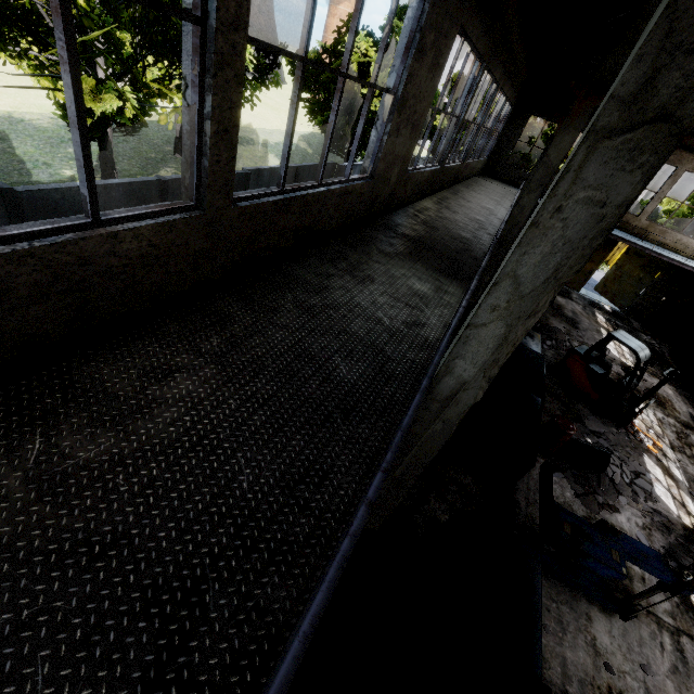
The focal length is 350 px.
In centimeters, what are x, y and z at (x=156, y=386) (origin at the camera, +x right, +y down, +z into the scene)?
(-148, 31, 270)

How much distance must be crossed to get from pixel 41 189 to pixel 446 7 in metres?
7.31

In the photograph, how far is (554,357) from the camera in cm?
1427

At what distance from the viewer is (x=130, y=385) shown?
2637 mm

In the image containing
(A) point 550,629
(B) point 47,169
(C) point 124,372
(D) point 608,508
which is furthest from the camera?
(B) point 47,169

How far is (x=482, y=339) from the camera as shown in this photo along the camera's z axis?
9.81ft

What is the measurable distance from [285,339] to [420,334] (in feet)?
5.93

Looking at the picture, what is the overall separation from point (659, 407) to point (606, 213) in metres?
15.9

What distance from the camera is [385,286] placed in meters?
5.25

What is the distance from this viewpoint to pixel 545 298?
8.79ft

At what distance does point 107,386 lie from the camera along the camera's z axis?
2.57 metres

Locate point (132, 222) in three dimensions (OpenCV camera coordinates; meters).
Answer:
(-1.65, -0.96, 2.67)

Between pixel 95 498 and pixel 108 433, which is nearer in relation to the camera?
pixel 95 498

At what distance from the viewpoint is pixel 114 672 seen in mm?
1512

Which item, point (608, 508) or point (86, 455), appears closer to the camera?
point (86, 455)

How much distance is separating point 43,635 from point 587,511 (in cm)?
1030

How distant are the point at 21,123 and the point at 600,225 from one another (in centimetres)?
2634

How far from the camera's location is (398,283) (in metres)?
5.47

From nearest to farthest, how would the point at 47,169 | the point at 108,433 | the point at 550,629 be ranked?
the point at 108,433
the point at 550,629
the point at 47,169

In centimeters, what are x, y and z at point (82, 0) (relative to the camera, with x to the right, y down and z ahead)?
(-711, -933, 934)

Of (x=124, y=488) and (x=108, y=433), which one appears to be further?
(x=108, y=433)

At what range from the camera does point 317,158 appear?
3212cm

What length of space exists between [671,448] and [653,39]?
47.2 feet
